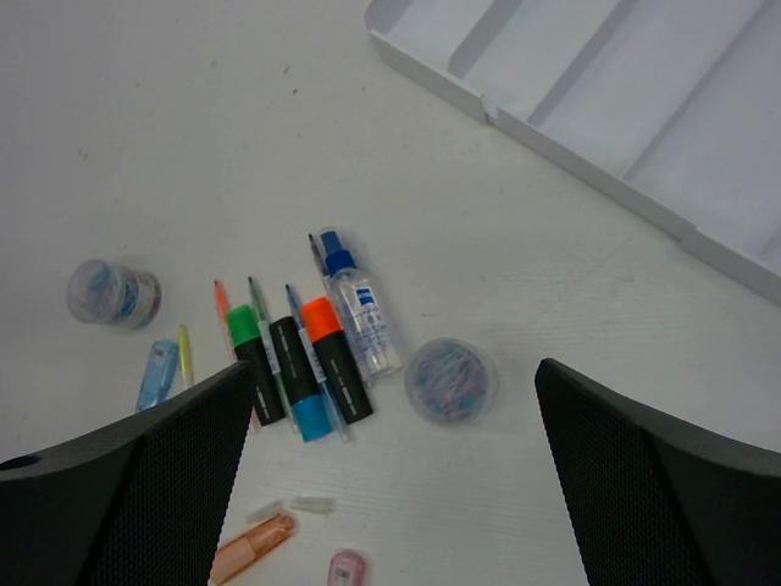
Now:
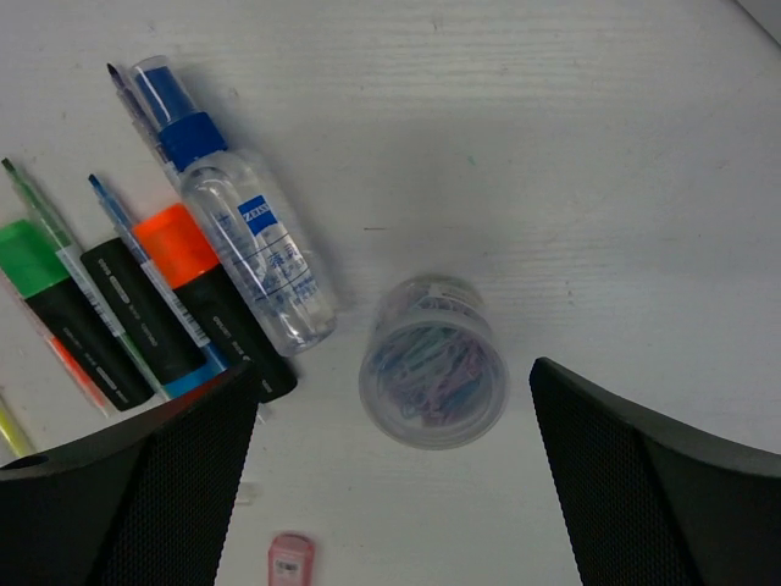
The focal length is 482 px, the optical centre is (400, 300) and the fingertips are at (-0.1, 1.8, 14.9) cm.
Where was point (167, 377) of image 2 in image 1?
[295, 399]
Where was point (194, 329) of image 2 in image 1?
[318, 370]
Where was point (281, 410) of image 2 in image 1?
[361, 436]
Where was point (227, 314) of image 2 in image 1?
[339, 359]
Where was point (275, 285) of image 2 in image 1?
[368, 332]
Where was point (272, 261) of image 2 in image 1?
[368, 320]
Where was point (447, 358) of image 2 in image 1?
[458, 372]
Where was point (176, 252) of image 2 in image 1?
[318, 320]
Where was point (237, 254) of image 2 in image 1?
[351, 316]
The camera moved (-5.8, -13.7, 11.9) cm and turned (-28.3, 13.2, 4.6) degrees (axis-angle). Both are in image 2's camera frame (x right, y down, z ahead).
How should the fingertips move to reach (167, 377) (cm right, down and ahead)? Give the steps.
Same point in image 1: (295, 399)
Lens distortion: small
Without the rotation = (295, 399) rotated by (28.3, -13.2, -4.6) degrees = (164, 167)
Shift in y = 167 - 377 = -210 px
Pixels from centre = 167 - 300 = -133 px
Depth = (focal length * move down - pixels from centre * move ahead) / shift = (482 * (-13.7) - (-133) * 11.9) / (-210) = (-6603.4 - (-1582.7)) / (-210) = -5020.7 / (-210) = 23.9 cm
Right of the camera = (x - centre x) * depth / focal length = (167 - 400) * 23.9 / 482 = -11.6 cm
Down from the camera = (y - centre y) * depth / focal length = (377 - 300) * 23.9 / 482 = 3.8 cm
From the fingertips = (right, down, depth) - fingertips = (-11.6, 3.8, 23.9) - (-0.1, 1.8, 14.9) = (-11.5, 2.0, 9.0) cm
Between the fingers? no
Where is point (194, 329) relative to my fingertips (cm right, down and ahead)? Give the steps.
Same point in image 1: (318, 370)
Lens distortion: small
Without the rotation = (318, 370) rotated by (28.3, -13.2, -4.6) degrees = (183, 132)
Shift in y = 132 - 329 = -197 px
Pixels from centre = 132 - 300 = -168 px
Depth = (focal length * move down - pixels from centre * move ahead) / shift = (482 * (-13.7) - (-168) * 11.9) / (-197) = (-6603.4 - (-1999.2)) / (-197) = -4604.2 / (-197) = 23.4 cm
Right of the camera = (x - centre x) * depth / focal length = (194 - 400) * 23.4 / 482 = -10.0 cm
Down from the camera = (y - centre y) * depth / focal length = (329 - 300) * 23.4 / 482 = 1.4 cm
From the fingertips = (right, down, depth) - fingertips = (-10.0, 1.4, 23.4) - (-0.1, 1.8, 14.9) = (-9.9, -0.4, 8.5) cm
Between the fingers? no
